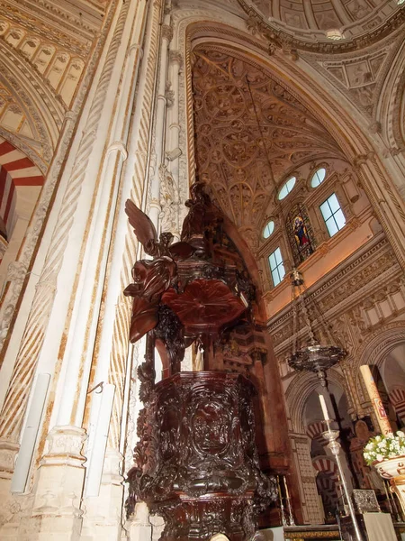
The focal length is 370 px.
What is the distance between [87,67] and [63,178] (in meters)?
2.70

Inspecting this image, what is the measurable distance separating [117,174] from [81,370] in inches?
75.2

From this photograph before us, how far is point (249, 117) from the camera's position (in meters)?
11.3

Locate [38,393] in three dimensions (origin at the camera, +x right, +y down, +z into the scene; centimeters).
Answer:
(-93, 70, 208)

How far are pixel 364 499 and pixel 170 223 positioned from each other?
326 centimetres

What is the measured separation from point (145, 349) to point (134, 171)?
5.66ft

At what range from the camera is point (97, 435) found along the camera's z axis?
2027mm

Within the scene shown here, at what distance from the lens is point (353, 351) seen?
8406mm

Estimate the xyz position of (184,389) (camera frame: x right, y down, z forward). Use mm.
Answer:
(-109, 740, 2270)

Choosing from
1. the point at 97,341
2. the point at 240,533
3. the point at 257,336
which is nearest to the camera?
the point at 240,533

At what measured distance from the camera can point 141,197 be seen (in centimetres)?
340

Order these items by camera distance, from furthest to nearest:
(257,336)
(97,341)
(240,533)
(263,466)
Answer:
(257,336) > (263,466) > (97,341) > (240,533)

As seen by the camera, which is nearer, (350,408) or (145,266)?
(145,266)

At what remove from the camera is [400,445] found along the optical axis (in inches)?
113

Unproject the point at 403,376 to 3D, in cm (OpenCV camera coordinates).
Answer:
(478, 251, 868)

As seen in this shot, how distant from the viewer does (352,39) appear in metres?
10.1

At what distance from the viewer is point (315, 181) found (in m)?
11.5

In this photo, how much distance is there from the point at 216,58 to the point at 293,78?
215cm

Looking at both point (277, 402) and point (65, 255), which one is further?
point (277, 402)

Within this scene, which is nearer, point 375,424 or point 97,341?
point 97,341

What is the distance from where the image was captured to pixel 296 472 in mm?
8773

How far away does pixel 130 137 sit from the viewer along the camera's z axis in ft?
12.8

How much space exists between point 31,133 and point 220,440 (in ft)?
20.2
